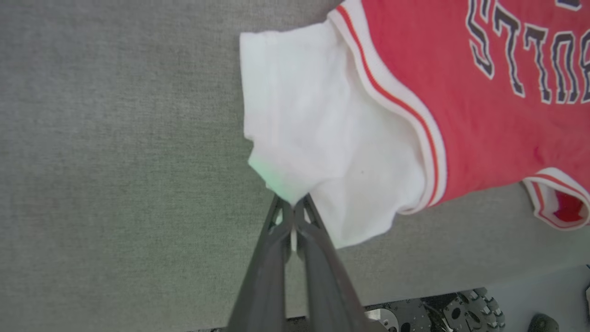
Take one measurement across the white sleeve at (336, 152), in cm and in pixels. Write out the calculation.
Actual span: about 13.3 cm
Edges: (244, 33), (391, 223)
Span in the image = sqrt((391 - 244)^2 + (223 - 33)^2) = 240 px
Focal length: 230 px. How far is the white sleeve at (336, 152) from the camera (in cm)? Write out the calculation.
Distance from the camera = focal length * actual span / span in the image = 230 * 13.3 / 240 = 12.7 cm
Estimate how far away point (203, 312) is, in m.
0.140
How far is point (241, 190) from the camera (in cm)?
13.4
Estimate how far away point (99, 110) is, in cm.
11.3
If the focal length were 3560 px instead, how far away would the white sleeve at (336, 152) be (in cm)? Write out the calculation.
Distance from the camera = focal length * actual span / span in the image = 3560 * 13.3 / 240 = 197.3 cm
